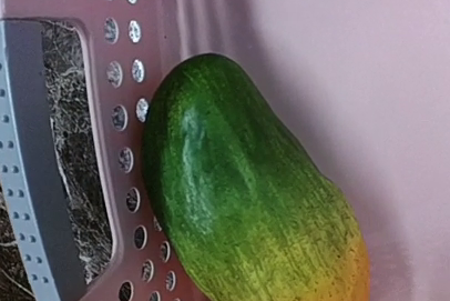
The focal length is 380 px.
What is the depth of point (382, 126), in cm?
13.9
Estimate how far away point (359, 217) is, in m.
0.148
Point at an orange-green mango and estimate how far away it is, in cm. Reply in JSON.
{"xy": [248, 211], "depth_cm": 10.6}
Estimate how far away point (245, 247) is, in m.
0.106
